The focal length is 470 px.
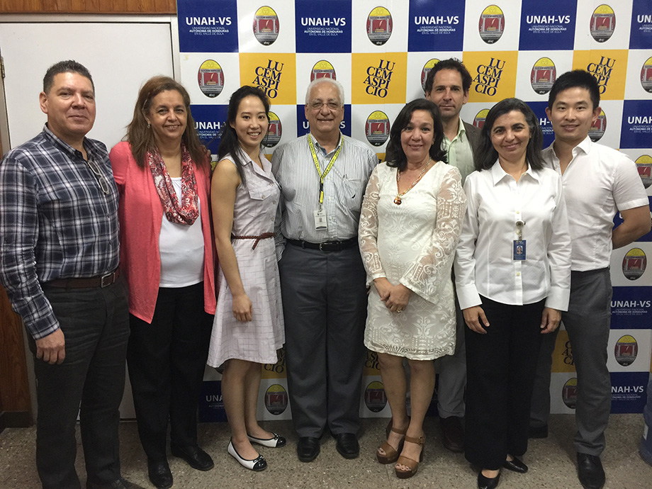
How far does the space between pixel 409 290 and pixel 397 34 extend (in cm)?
146

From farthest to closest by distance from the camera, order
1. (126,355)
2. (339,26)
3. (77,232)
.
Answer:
(339,26) → (126,355) → (77,232)

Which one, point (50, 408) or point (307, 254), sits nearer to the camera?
point (50, 408)

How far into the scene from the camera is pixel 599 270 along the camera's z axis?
2285mm

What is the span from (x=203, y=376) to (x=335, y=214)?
4.22 ft

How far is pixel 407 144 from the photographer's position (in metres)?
2.21

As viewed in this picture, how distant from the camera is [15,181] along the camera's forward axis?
1675 millimetres

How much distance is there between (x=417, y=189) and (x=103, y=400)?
5.51 feet

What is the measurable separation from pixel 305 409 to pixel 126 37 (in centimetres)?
224

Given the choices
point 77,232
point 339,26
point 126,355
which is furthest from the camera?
point 339,26

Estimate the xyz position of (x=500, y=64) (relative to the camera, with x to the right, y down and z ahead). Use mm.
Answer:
(995, -1027, 2680)

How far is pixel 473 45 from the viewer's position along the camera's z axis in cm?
265

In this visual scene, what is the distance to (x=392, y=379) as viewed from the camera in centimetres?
238

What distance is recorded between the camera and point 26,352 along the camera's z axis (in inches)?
108

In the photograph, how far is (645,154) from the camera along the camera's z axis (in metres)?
2.76

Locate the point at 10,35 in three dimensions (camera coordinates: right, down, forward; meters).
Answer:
(-1.67, -1.11, 2.50)

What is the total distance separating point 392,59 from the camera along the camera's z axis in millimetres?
2650

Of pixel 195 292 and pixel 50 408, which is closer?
pixel 50 408

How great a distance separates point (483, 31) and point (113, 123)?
84.4 inches

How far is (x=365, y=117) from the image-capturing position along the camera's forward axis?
8.90 ft

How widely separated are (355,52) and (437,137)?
78 cm

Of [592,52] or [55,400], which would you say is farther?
[592,52]

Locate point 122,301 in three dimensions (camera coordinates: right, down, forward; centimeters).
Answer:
(-87, 24, 200)
